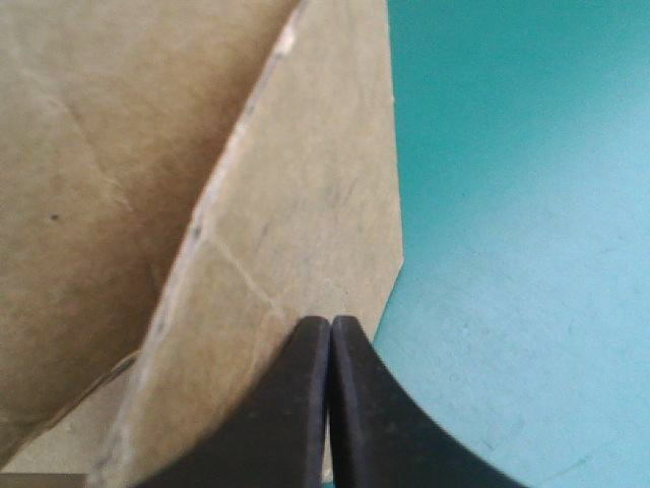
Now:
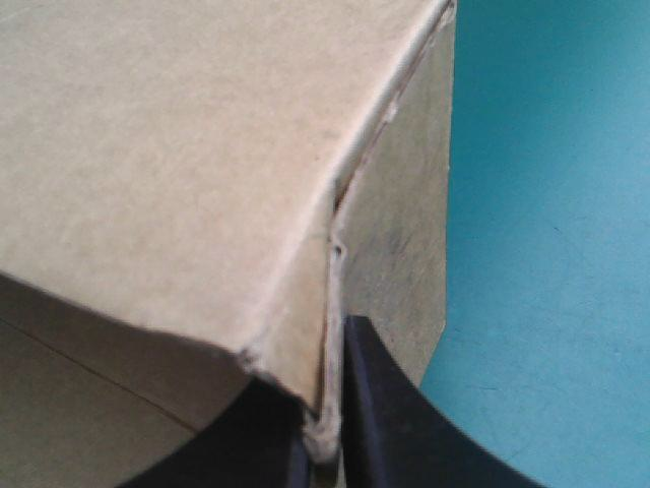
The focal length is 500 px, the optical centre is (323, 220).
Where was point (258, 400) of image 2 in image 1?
on the gripper
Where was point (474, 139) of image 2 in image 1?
[407, 101]
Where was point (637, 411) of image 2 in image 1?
[438, 395]
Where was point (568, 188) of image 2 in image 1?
[470, 176]
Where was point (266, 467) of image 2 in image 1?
on the gripper
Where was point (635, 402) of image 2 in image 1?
[440, 387]
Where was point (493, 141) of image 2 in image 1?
[423, 109]
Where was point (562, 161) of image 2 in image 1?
[477, 147]
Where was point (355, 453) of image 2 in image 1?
on the gripper
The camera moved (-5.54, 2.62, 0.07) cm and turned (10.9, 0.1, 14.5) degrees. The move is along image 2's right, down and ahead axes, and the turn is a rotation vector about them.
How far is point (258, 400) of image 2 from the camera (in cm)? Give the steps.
Match in image 1: it moves with the camera, so can't triangulate
Depth by eye ~ 8.2 cm
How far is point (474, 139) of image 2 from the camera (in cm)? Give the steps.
Match in image 1: (407, 101)
Lens distortion: small
Corrected for the turn = (407, 101) rotated by (-10.9, -0.1, -14.5) degrees = (384, 181)
Parallax in x = 384 - 474 = -90 px
Pixels from centre = 384 - 323 = 61 px
Depth = (focal length * move right - pixels from centre * move ahead) / parallax = (500 * (-5.54) - 61 * 0.07) / (-90) = (-2770 - 4.27) / (-90) = -2774.27 / (-90) = 30.8 cm
